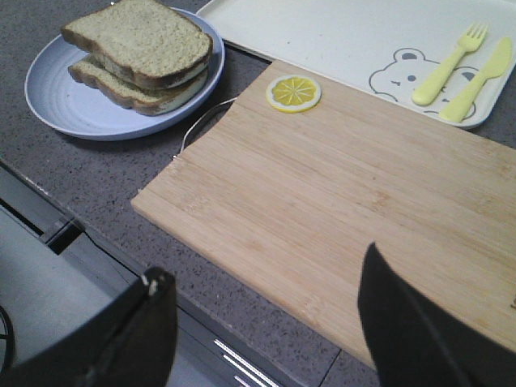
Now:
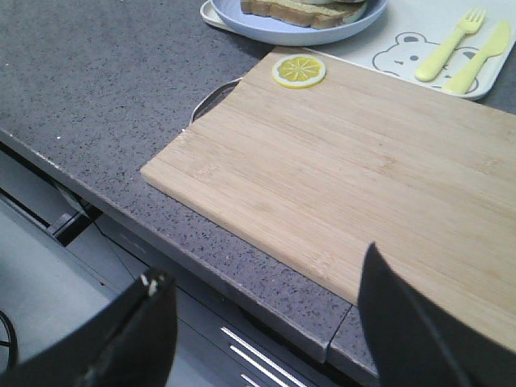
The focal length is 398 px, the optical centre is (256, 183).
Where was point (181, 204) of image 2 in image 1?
[171, 237]
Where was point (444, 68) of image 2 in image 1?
[442, 91]
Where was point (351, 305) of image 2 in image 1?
[339, 350]
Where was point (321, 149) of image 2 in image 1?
[314, 182]
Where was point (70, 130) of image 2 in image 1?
[59, 152]
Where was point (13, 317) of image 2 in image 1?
[10, 309]
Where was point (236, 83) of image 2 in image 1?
[229, 104]
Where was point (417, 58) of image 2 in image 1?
[415, 78]
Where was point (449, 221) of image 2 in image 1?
[440, 266]
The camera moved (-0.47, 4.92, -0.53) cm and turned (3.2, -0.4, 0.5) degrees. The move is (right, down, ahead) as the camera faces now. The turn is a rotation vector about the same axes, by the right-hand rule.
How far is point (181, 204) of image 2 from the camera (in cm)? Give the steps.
In image 1: (171, 237)
Lens distortion: small
With the camera's turn undone = (171, 237) rotated by (-3.2, 0.4, -0.5) degrees = (174, 260)
Shift in y = 260 - 204 = 56 px
Pixels from centre = 260 - 183 = 77 px
Depth = (focal length × move down - pixels from centre × move ahead) / shift = (398 × 4.92 - 77 × (-0.53)) / 56 = (1958.16 - (-40.81)) / 56 = 1998.97 / 56 = 35.7 cm
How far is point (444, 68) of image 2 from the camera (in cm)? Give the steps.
In image 1: (442, 91)
Lens distortion: small
With the camera's turn undone = (442, 91) rotated by (-3.2, 0.4, -0.5) degrees = (443, 112)
Shift in y = 112 - 68 = 44 px
Pixels from centre = 112 - 183 = -71 px
Depth = (focal length × move down - pixels from centre × move ahead) / shift = (398 × 4.92 - (-71) × (-0.53)) / 44 = (1958.16 - 37.63) / 44 = 1920.53 / 44 = 43.6 cm
